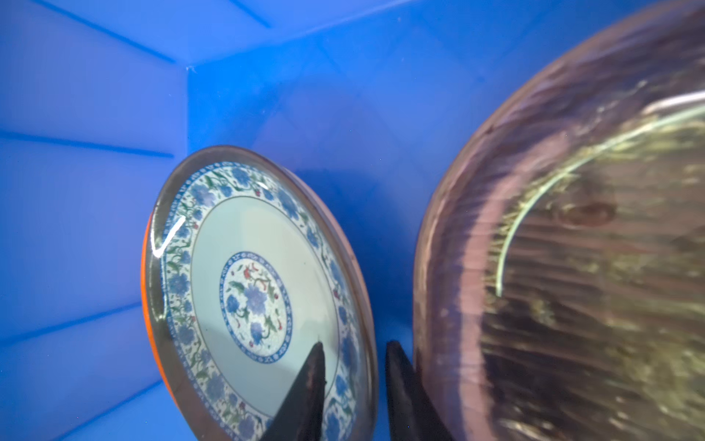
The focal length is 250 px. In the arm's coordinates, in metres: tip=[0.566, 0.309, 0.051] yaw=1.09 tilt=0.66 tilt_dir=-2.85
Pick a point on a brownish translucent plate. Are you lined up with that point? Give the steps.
Brownish translucent plate: at (572, 267)
Where the gripper would land if lowered vertically: (354, 357)
Offset right in the picture ~ 0.066 m
Offset up in the picture ~ 0.038 m
Picture right, in the arm's axes = (cos(yaw), sin(yaw)) = (cos(1.09), sin(1.09)) = (0.462, 0.887)
Picture up, in the arm's axes = (-sin(yaw), cos(yaw)) = (-0.887, 0.462)
Move = offset right * picture right + offset up * picture up = 0.066 * (0.462, 0.887) + 0.038 * (-0.887, 0.462) = (-0.003, 0.076) m
Target = tip + move = (0.566, 0.309) + (-0.003, 0.076) = (0.563, 0.385) m
Distance to move = sqrt((-0.003)**2 + 0.076**2) = 0.076 m
Lined up (within 0.02 m)? 0.076 >= 0.02, so no
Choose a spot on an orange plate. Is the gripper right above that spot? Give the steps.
Orange plate: at (143, 267)
Where the gripper would land if lowered vertically: (354, 357)
Offset right in the picture ~ -0.136 m
Offset up in the picture ~ 0.021 m
Picture right, in the arm's axes = (cos(yaw), sin(yaw)) = (cos(1.09), sin(1.09)) = (0.462, 0.887)
Picture up, in the arm's axes = (-sin(yaw), cos(yaw)) = (-0.887, 0.462)
Move = offset right * picture right + offset up * picture up = -0.136 * (0.462, 0.887) + 0.021 * (-0.887, 0.462) = (-0.081, -0.111) m
Target = tip + move = (0.566, 0.309) + (-0.081, -0.111) = (0.485, 0.198) m
Distance to move = sqrt((-0.081)**2 + (-0.111)**2) = 0.137 m
Lined up (within 0.02 m)? 0.137 >= 0.02, so no
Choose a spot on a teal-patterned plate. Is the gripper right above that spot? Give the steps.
Teal-patterned plate: at (248, 274)
Where the gripper would land if lowered vertically: (354, 357)
Offset right in the picture ~ -0.063 m
Offset up in the picture ~ 0.022 m
Picture right, in the arm's axes = (cos(yaw), sin(yaw)) = (cos(1.09), sin(1.09)) = (0.462, 0.887)
Picture up, in the arm's axes = (-sin(yaw), cos(yaw)) = (-0.887, 0.462)
Move = offset right * picture right + offset up * picture up = -0.063 * (0.462, 0.887) + 0.022 * (-0.887, 0.462) = (-0.049, -0.046) m
Target = tip + move = (0.566, 0.309) + (-0.049, -0.046) = (0.517, 0.263) m
Distance to move = sqrt((-0.049)**2 + (-0.046)**2) = 0.067 m
Lined up (within 0.02 m)? 0.067 >= 0.02, so no
